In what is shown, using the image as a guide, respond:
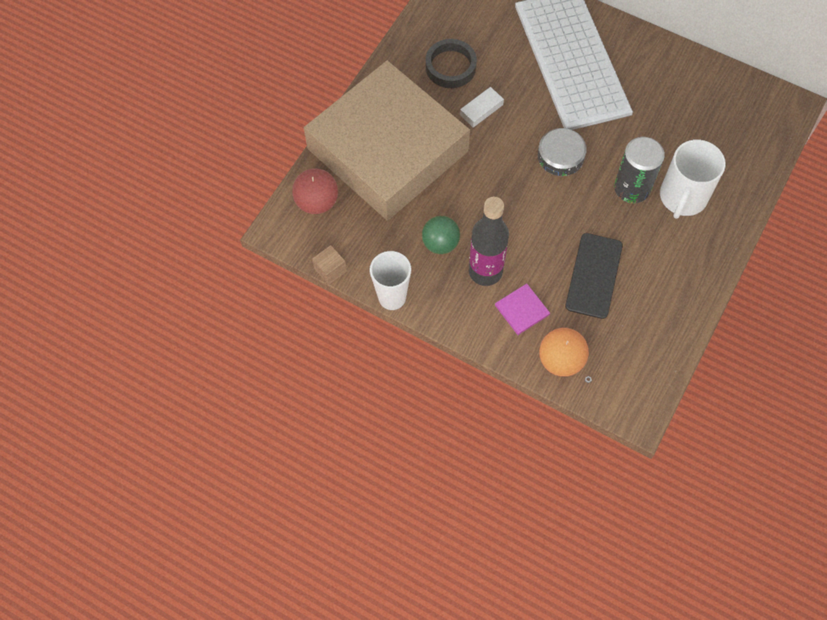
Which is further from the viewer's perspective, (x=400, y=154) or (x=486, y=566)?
(x=486, y=566)

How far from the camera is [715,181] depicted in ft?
5.748

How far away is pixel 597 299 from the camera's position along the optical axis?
1.775 meters

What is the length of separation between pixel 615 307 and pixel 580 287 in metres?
0.068

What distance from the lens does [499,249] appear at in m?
1.677

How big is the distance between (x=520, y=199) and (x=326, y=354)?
94.3cm

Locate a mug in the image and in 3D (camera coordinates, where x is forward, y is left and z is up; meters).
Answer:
(695,168), at (1.853, -0.504, 0.253)

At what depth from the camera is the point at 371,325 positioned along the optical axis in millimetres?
2683

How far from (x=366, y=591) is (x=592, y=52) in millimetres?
1307

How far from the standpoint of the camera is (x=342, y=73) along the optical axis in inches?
118.05

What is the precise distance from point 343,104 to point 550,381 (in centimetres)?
61.7

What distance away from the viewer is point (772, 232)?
2.782m

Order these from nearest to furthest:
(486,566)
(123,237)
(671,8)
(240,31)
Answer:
(671,8), (486,566), (123,237), (240,31)

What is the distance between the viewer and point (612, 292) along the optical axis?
1782 millimetres

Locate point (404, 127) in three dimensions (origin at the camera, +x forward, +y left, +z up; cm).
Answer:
(184.1, 1.6, 32.3)

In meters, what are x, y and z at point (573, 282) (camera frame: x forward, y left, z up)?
(1.788, -0.276, 0.047)

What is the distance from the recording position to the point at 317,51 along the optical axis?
3.031 meters

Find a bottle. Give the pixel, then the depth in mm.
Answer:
(489, 245), 1662 mm

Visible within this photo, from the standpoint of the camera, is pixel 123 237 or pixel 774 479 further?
pixel 123 237
